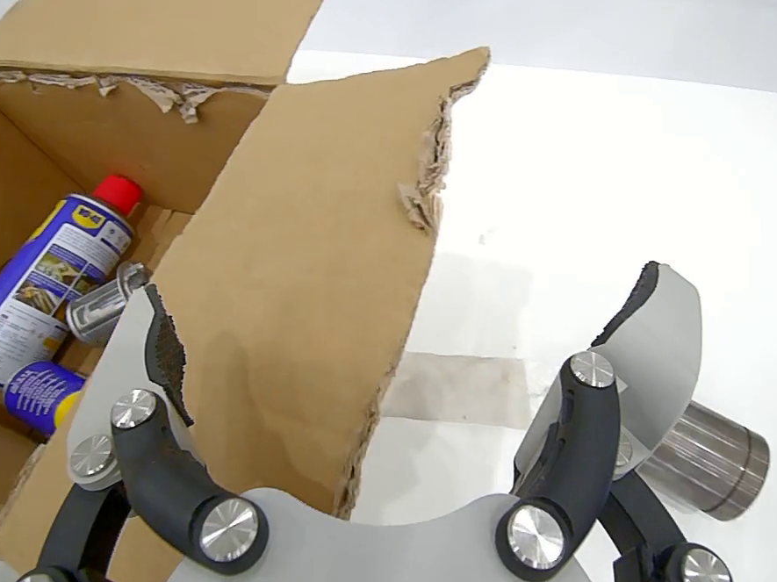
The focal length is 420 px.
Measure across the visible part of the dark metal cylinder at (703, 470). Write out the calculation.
True size ≈ 5.1 cm
Edges: (686, 504), (730, 419)
Size in pixels = √((730 − 686)² + (504 − 419)²) = 96 px
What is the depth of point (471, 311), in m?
0.323
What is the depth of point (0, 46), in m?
0.308
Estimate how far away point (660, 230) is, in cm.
32.9
